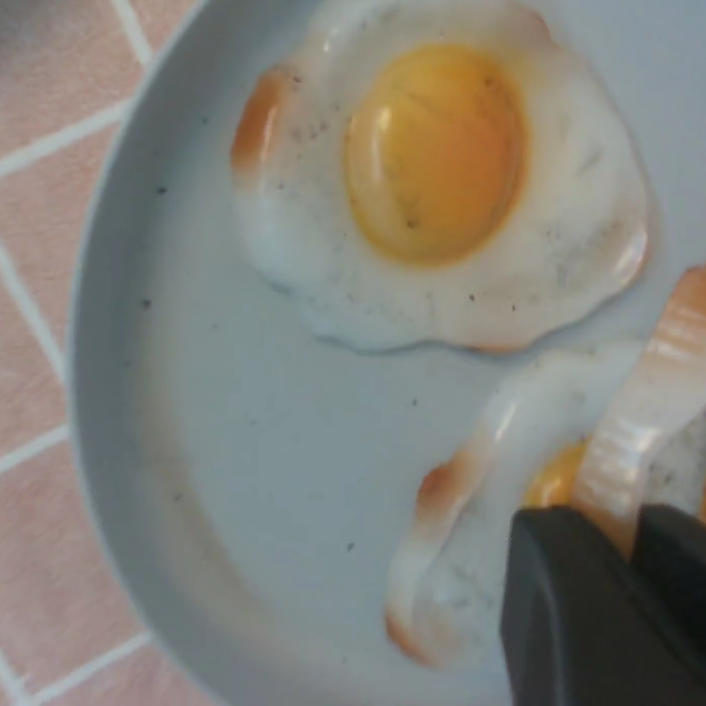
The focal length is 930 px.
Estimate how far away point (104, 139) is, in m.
0.174
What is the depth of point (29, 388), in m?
0.181
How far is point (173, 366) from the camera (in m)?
0.188
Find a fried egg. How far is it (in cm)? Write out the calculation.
Location: (439, 181)
Opposite edges: (252, 259), (601, 84)
Apparent size = √((601 - 252)² + (259 - 84)²) = 390 px
Actual size ≈ 8.4 cm
Distance from the camera = focal length · actual size / apparent size = 930 · 8.4 / 390 = 20.0 cm
